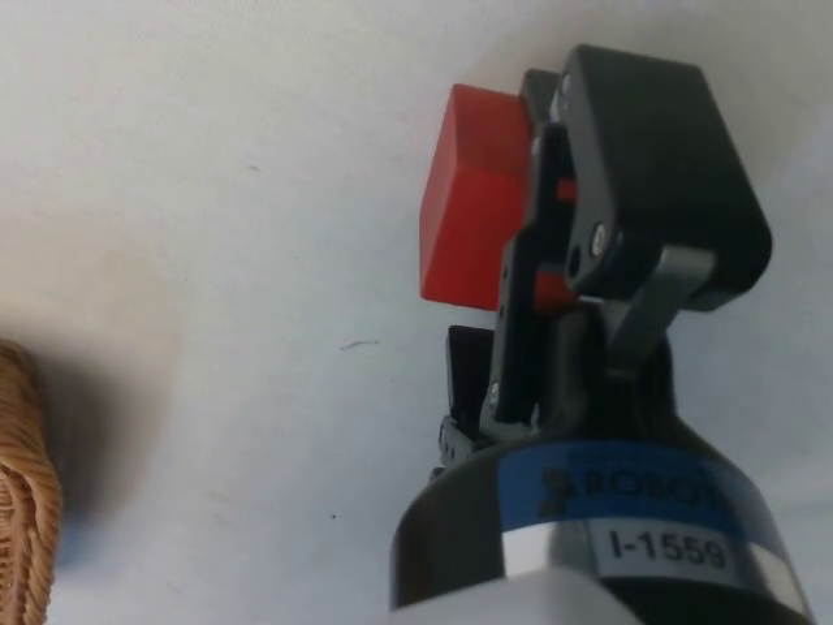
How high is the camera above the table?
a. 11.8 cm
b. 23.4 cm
b.
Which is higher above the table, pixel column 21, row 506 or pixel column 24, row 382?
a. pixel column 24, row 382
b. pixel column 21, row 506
b.
